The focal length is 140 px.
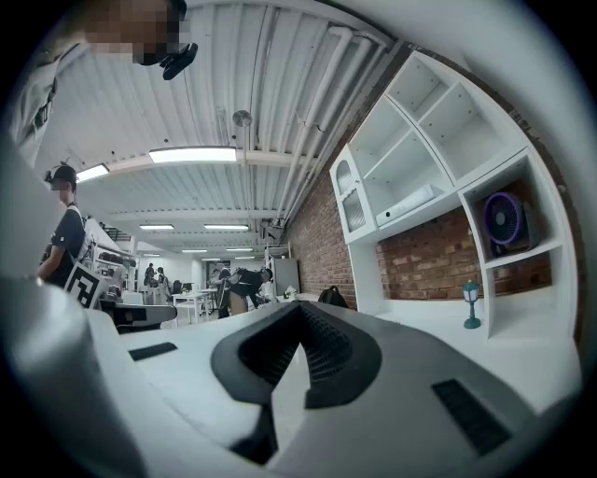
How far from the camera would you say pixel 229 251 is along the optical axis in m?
4.558

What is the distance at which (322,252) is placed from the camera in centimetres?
214.1

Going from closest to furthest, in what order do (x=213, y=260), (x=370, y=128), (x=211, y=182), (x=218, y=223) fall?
(x=370, y=128)
(x=211, y=182)
(x=218, y=223)
(x=213, y=260)

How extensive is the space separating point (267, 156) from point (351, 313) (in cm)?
236.3

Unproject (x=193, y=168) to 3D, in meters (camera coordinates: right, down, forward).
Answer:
(-1.951, -1.200, 2.108)

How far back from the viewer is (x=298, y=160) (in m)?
1.808

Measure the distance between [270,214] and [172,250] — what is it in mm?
4033

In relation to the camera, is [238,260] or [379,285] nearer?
[379,285]

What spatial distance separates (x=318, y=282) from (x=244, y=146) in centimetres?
231.2

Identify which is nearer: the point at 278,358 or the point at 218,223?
the point at 278,358

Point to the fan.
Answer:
[504, 222]

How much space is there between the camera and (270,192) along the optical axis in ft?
10.576

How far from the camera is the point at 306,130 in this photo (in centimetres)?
136.0

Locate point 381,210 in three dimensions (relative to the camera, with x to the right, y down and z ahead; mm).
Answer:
(479, -136, 754)

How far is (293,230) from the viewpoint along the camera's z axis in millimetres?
3804

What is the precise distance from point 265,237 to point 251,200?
1584 millimetres

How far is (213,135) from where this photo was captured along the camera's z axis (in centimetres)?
160.6

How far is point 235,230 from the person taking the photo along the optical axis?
4358 millimetres
